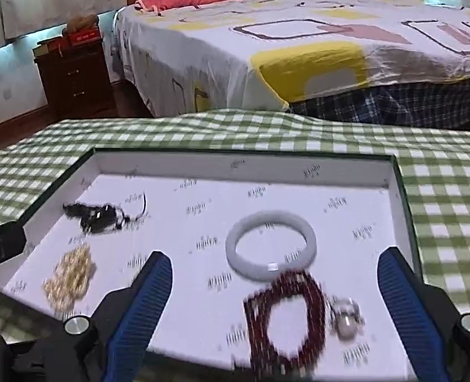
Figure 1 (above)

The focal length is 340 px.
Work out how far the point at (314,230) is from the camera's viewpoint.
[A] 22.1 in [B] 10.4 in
[B] 10.4 in
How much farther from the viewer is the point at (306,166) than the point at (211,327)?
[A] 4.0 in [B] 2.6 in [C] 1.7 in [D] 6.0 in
[A] 4.0 in
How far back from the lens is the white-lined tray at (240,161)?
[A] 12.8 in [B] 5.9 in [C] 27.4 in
[A] 12.8 in
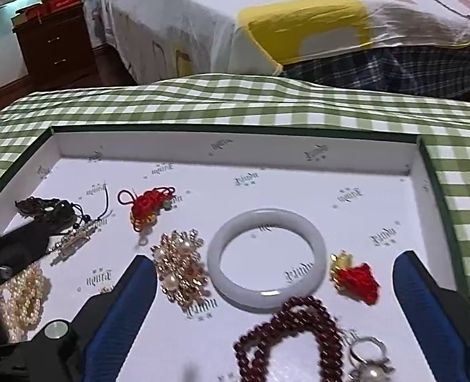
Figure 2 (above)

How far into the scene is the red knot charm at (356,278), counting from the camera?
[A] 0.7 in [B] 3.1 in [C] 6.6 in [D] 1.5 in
[C] 6.6 in
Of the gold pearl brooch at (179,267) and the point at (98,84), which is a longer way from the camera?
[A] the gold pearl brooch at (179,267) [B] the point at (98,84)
[B] the point at (98,84)
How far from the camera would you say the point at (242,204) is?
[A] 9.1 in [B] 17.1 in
[A] 9.1 in
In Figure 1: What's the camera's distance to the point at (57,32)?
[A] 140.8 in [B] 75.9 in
[B] 75.9 in
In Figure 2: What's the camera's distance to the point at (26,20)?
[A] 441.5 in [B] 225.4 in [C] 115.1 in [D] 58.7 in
[D] 58.7 in
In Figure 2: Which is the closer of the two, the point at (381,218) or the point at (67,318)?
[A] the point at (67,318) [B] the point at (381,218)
[A] the point at (67,318)
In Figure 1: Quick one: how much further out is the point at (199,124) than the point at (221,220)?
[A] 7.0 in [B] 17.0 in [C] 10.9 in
[A] 7.0 in
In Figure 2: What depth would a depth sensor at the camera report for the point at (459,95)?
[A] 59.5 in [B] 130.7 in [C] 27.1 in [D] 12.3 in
[C] 27.1 in
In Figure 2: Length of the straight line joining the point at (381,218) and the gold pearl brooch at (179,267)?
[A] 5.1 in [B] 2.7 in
[A] 5.1 in
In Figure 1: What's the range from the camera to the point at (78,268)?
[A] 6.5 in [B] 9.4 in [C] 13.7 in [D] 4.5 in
[B] 9.4 in
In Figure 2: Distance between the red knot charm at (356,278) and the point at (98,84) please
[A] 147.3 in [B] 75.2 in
[B] 75.2 in
